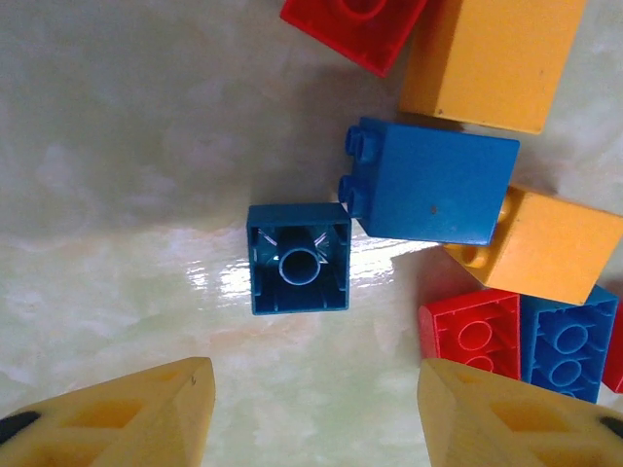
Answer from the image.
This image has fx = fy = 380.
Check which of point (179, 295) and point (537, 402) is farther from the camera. point (179, 295)
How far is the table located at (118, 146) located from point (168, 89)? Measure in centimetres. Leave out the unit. 2.5
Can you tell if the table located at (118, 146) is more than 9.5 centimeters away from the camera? yes
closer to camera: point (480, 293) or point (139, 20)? point (139, 20)
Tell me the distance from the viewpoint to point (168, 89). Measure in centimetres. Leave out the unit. 11.9
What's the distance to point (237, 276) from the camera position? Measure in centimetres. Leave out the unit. 14.3
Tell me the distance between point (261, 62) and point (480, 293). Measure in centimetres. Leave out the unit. 10.9
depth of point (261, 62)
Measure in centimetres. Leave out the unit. 11.9
